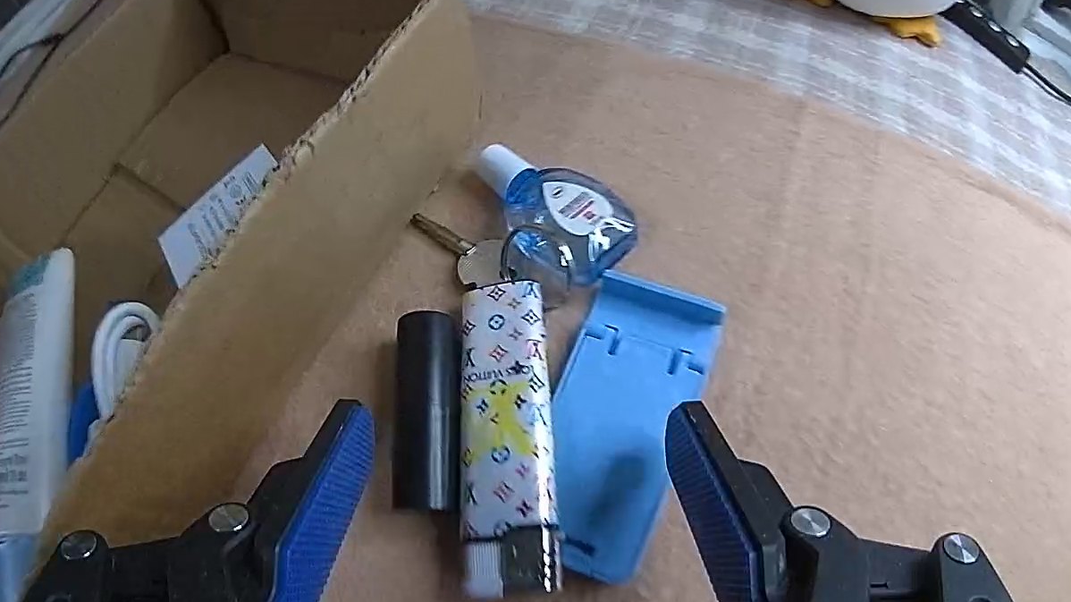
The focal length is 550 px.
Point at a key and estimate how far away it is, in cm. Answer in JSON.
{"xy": [466, 254], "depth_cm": 16.6}
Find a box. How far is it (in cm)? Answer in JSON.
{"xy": [335, 217], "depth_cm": 12.9}
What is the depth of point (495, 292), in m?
0.149
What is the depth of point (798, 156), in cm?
17.6
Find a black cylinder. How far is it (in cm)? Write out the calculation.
Pixel: (423, 413)
Edges: (393, 410), (460, 412)
Span in the image = √((460 - 393)² + (412 - 410)²) = 67 px
Physical span ≈ 1.7 cm
Depth = focal length × physical span / span in the image = 550 × 1.7 / 67 = 14.0 cm
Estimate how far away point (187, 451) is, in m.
0.107
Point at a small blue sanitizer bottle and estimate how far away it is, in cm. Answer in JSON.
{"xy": [568, 207], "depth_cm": 15.3}
